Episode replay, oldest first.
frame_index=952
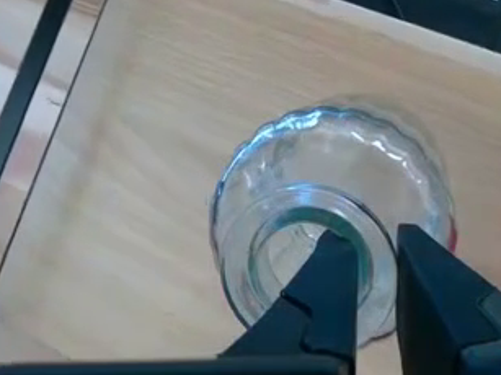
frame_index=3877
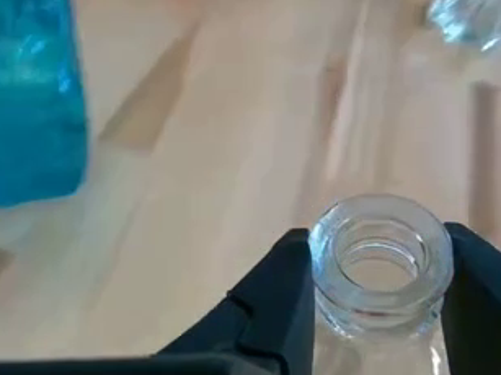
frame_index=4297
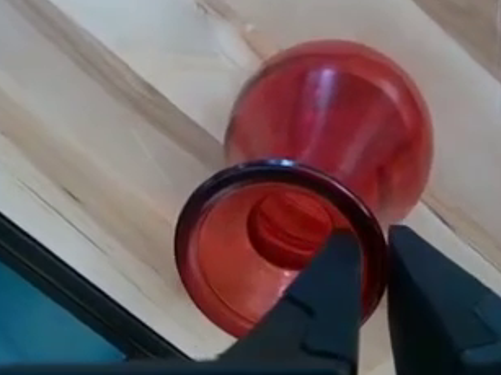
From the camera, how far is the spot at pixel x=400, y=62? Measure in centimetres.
approximately 18.3 cm
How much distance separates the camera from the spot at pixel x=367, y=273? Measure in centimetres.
approximately 9.4 cm
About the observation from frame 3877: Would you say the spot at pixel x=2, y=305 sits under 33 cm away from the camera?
yep
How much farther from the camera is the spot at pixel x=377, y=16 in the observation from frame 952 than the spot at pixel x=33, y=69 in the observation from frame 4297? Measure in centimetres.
14.1 cm
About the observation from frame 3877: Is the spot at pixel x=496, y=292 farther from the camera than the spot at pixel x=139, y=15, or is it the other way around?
the spot at pixel x=139, y=15
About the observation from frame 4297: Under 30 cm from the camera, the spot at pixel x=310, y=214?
yep
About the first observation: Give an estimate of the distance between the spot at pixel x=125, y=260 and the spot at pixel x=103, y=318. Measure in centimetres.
approximately 3.0 cm
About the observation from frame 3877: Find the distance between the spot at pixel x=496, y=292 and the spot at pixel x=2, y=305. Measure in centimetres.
approximately 23.0 cm
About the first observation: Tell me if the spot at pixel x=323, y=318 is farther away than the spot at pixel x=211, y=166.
nope
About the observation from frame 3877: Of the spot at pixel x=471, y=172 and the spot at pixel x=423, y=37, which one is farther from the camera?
the spot at pixel x=423, y=37
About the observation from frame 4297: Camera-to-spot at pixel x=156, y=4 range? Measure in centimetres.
approximately 19.9 cm
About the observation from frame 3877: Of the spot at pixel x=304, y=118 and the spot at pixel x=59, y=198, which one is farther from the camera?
the spot at pixel x=304, y=118
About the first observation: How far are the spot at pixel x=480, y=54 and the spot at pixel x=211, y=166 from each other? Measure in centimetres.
approximately 21.1 cm
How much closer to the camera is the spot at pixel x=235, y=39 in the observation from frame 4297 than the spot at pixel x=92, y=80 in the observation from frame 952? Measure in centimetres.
7.0 cm
